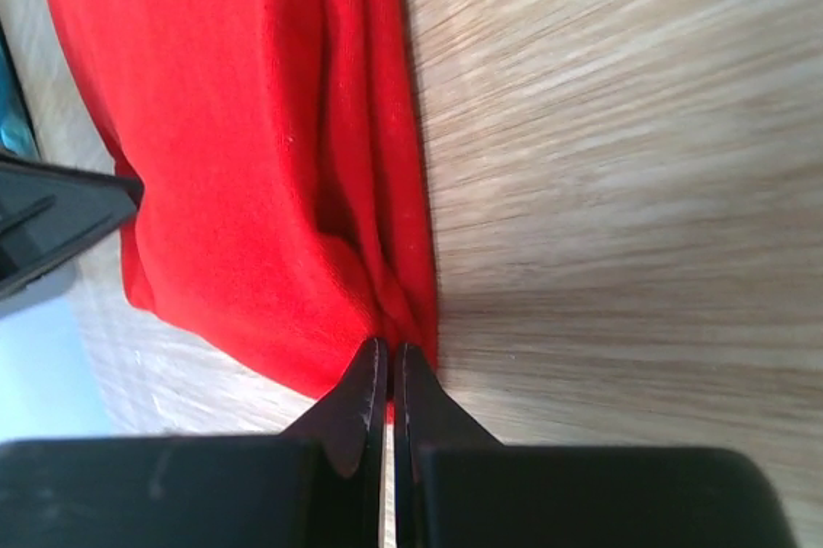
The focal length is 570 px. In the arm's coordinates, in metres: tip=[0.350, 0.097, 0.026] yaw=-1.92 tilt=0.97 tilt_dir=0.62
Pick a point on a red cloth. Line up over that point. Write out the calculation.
Red cloth: at (242, 66)
Going straight down, the gripper lands at: (440, 339)
Error right in the image ≈ -0.073 m
Error up in the image ≈ 0.071 m
Image right, in the arm's axes = (cos(yaw), sin(yaw)) = (cos(-1.92), sin(-1.92)) = (-0.342, -0.940)
Image up, in the arm's axes = (-sin(yaw), cos(yaw)) = (0.940, -0.342)
Move = error right × image right + error up × image up = -0.073 × (-0.342, -0.940) + 0.071 × (0.940, -0.342) = (0.092, 0.044) m
New position = tip + move = (0.350, 0.097) + (0.092, 0.044) = (0.442, 0.141) m
Distance to move = √(0.092² + 0.044²) = 0.102 m
Lined up already (within 0.02 m)? 0.102 ≥ 0.02, so no
